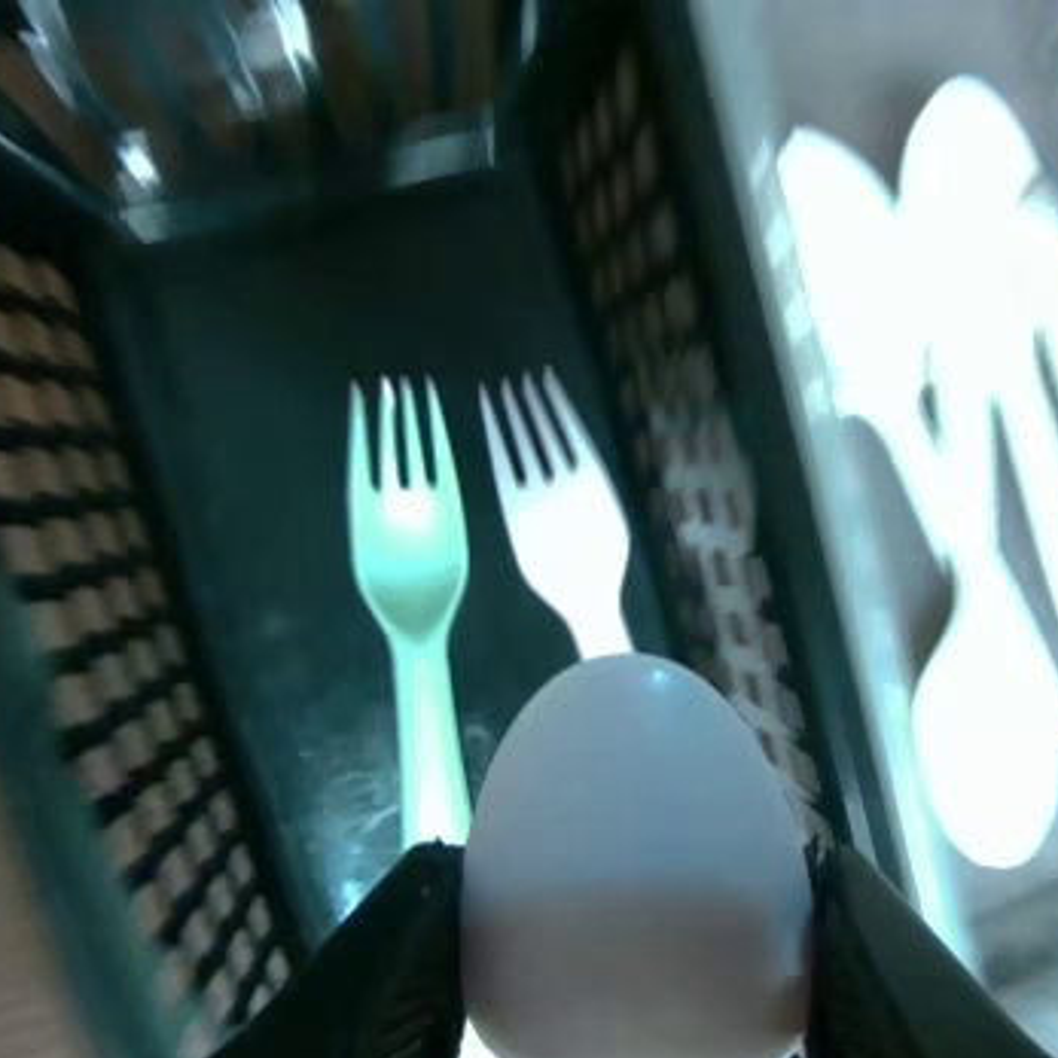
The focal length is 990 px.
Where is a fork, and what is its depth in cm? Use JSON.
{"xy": [559, 504], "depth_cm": 22.8}
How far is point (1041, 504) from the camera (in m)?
0.253
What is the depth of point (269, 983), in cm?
20.1
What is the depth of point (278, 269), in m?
0.213
